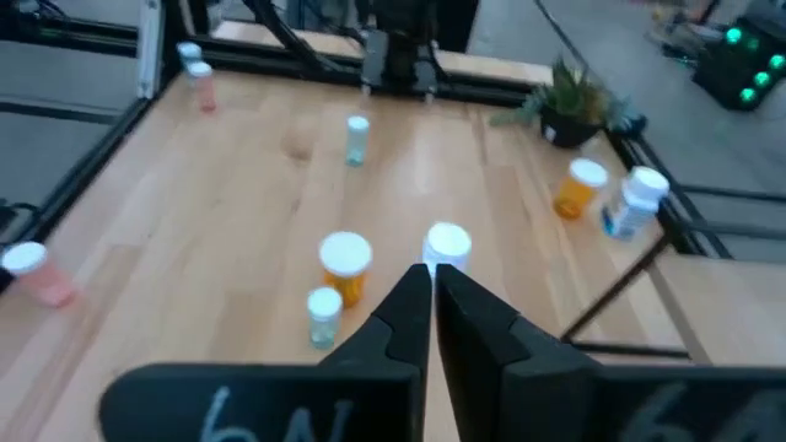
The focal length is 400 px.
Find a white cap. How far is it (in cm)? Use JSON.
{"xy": [345, 249], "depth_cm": 35.0}
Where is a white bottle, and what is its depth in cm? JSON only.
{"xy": [629, 210], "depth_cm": 47.4}
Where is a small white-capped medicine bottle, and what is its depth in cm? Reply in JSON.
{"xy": [323, 302], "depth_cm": 31.5}
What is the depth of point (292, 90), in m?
0.647
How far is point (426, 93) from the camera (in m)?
0.666
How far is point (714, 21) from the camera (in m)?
3.263
